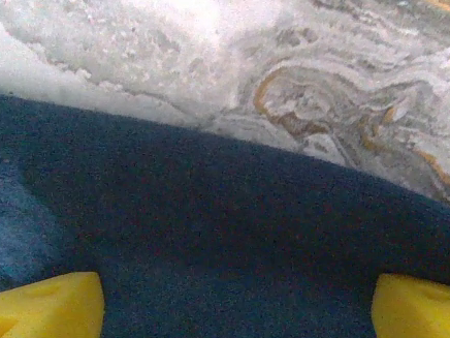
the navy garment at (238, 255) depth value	9.3 centimetres
